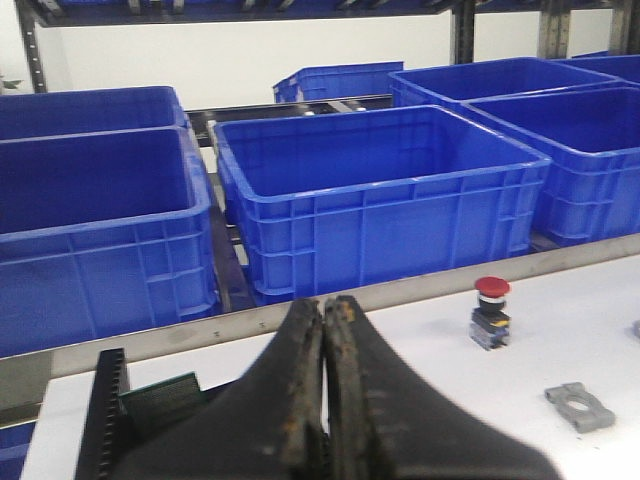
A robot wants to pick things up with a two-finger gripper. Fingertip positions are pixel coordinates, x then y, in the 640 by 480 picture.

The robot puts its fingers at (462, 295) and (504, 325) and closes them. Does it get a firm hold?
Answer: Yes

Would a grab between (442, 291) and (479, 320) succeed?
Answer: No

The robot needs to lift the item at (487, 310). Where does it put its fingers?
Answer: [[464, 304], [518, 311]]

